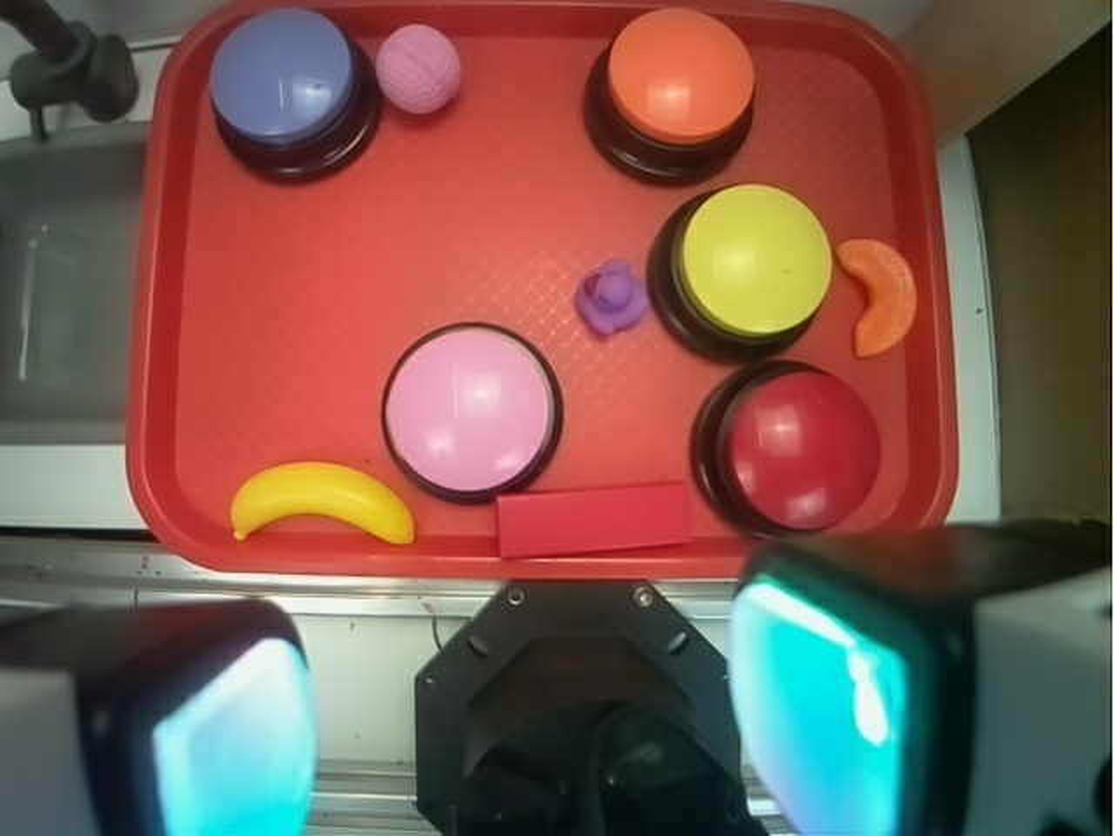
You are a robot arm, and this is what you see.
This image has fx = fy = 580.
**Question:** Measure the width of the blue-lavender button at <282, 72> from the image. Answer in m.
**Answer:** 0.082 m or so.

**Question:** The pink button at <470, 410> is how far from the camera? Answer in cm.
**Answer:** Depth: 24.9 cm.

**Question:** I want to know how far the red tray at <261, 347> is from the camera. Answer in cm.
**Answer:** The depth is 28.3 cm.

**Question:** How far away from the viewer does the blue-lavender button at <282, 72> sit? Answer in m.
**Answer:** Close to 0.259 m.

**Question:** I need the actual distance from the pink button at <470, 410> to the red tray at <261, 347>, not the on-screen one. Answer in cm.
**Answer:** 11.8 cm

